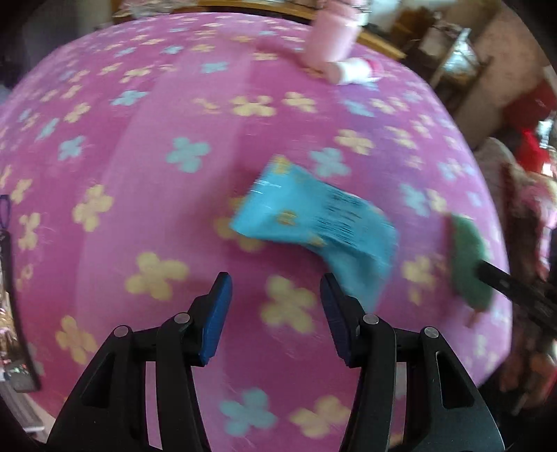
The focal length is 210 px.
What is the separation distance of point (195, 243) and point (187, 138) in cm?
10.0

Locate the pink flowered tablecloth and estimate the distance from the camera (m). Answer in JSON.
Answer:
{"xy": [139, 174], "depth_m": 0.147}

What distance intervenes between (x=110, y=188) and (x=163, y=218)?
61 mm

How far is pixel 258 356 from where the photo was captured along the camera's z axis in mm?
120

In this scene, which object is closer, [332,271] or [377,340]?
[377,340]

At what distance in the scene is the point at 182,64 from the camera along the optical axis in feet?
0.716

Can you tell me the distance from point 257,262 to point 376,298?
0.100m

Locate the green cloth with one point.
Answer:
(470, 261)

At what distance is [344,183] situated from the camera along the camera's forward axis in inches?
7.42

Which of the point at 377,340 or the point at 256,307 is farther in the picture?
the point at 256,307

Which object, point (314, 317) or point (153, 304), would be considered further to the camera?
point (314, 317)

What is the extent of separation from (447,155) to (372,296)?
34.1cm

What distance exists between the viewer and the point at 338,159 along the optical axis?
0.653 feet

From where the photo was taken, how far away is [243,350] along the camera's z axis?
0.120 meters

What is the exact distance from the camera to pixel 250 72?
232mm

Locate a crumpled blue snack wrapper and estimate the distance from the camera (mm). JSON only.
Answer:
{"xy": [313, 216], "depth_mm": 145}

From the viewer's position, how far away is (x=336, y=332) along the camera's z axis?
83 millimetres

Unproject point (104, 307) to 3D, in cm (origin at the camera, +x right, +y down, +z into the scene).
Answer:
(-11.9, 5.5, 10.6)

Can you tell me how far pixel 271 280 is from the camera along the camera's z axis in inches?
5.58

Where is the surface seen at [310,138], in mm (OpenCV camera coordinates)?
(35, -89, 201)
